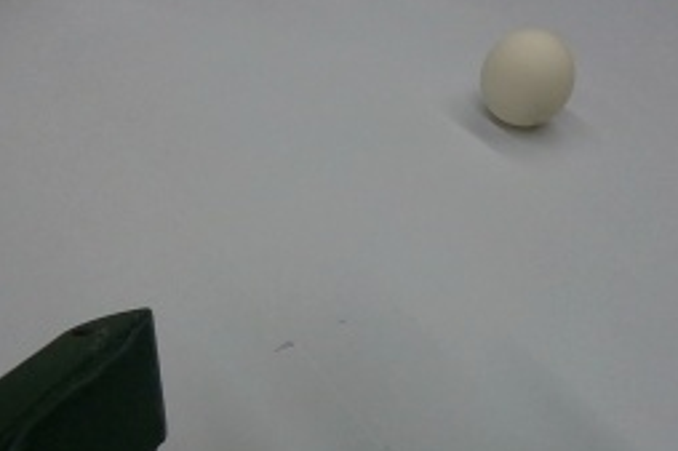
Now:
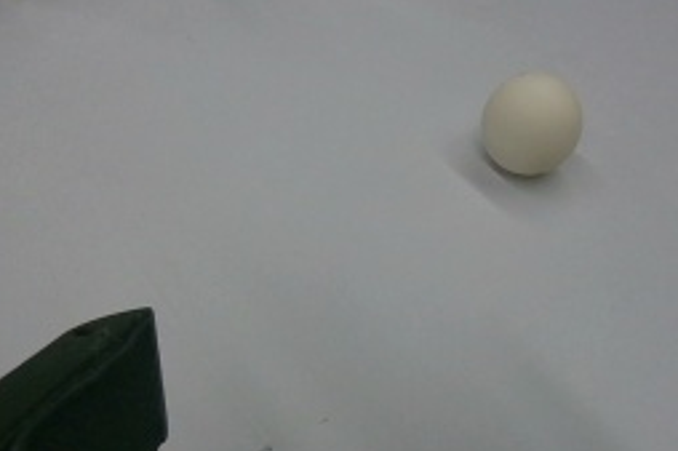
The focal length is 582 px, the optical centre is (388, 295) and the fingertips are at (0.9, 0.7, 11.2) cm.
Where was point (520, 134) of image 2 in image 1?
[517, 88]
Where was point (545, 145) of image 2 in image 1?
[542, 97]
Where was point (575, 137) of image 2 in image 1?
[569, 88]
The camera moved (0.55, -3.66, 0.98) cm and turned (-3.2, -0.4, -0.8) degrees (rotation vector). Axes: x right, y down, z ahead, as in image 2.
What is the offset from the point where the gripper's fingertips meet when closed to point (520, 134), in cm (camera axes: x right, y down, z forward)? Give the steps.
Same point in image 1: (517, 88)
Lens distortion: small
Corrected for the turn = (517, 88) rotated by (3.2, 0.4, 0.8) degrees = (527, 52)
Parallax in y = 52 − 134 = -82 px
Pixels from centre = 52 − 295 = -243 px
Depth = (focal length × move down − pixels from centre × move ahead) ÷ parallax = (582 × (-3.66) − (-243) × 0.98) ÷ (-82) = (-2130.12 − (-238.14)) ÷ (-82) = -1891.98 ÷ (-82) = 23.1 cm
Right of the camera = (x − centre x) × depth ÷ focal length = (520 − 388) × 23.1 ÷ 582 = 5.2 cm
Down from the camera = (y − centre y) × depth ÷ focal length = (134 − 295) × 23.1 ÷ 582 = -6.4 cm
From the fingertips = (right, down, depth) − fingertips = (5.2, -6.4, 23.1) − (0.9, 0.7, 11.2) = (4.3, -7.1, 11.9) cm
Would closing now pinch that exact spot? no
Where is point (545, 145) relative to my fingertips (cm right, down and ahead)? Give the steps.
Same point in image 1: (542, 97)
Lens distortion: small
Corrected for the turn = (542, 97) rotated by (3.2, 0.4, 0.8) degrees = (553, 62)
Parallax in y = 62 − 145 = -83 px
Pixels from centre = 62 − 295 = -233 px
Depth = (focal length × move down − pixels from centre × move ahead) ÷ parallax = (582 × (-3.66) − (-233) × 0.98) ÷ (-83) = (-2130.12 − (-228.34)) ÷ (-83) = -1901.78 ÷ (-83) = 22.9 cm
Right of the camera = (x − centre x) × depth ÷ focal length = (545 − 388) × 22.9 ÷ 582 = 6.2 cm
Down from the camera = (y − centre y) × depth ÷ focal length = (145 − 295) × 22.9 ÷ 582 = -5.9 cm
From the fingertips = (right, down, depth) − fingertips = (6.2, -5.9, 22.9) − (0.9, 0.7, 11.2) = (5.3, -6.6, 11.7) cm
Would closing now pinch that exact spot? no
